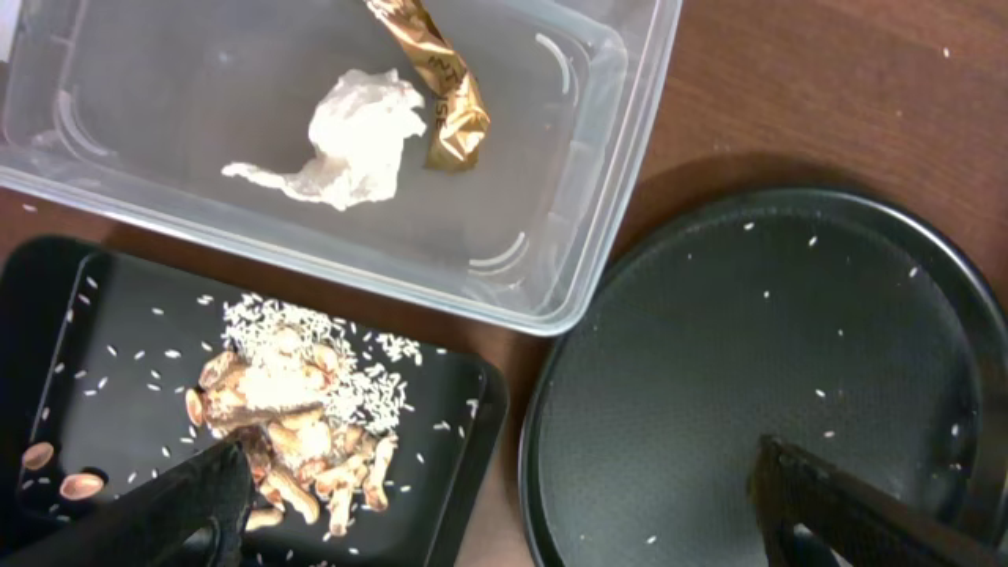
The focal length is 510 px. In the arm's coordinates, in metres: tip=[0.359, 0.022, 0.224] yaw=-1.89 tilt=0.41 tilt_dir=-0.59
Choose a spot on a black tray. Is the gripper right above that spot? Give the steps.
Black tray: pixel (111, 427)
Spot straight below the gripper: (460, 314)
Gap right in the image ≈ -0.212 m
Gap up in the image ≈ -0.068 m
Image right, in the arm's axes = (cos(yaw), sin(yaw)) = (cos(-1.89), sin(-1.89)) = (-0.314, -0.949)
Image up, in the arm's axes = (-sin(yaw), cos(yaw)) = (0.949, -0.314)
Move = gap right × image right + gap up × image up = -0.212 × (-0.314, -0.949) + (-0.068) × (0.949, -0.314) = (0.002, 0.223) m
New position = tip + move = (0.359, 0.022) + (0.002, 0.223) = (0.361, 0.245) m
Length of the move = √(0.002² + 0.223²) = 0.223 m
Lined up (within 0.02 m)? 0.223 ≥ 0.02, so no
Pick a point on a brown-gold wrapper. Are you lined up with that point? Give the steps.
Brown-gold wrapper: pixel (460, 111)
Spot straight below the gripper: (460, 314)
Gap right in the image ≈ -0.002 m
Gap up in the image ≈ 0.118 m
Image right, in the arm's axes = (cos(yaw), sin(yaw)) = (cos(-1.89), sin(-1.89)) = (-0.314, -0.949)
Image up, in the arm's axes = (-sin(yaw), cos(yaw)) = (0.949, -0.314)
Move = gap right × image right + gap up × image up = -0.002 × (-0.314, -0.949) + 0.118 × (0.949, -0.314) = (0.113, -0.035) m
New position = tip + move = (0.359, 0.022) + (0.113, -0.035) = (0.472, -0.013) m
Length of the move = √(0.113² + (-0.035)²) = 0.118 m
Lined up (within 0.02 m)? 0.118 ≥ 0.02, so no
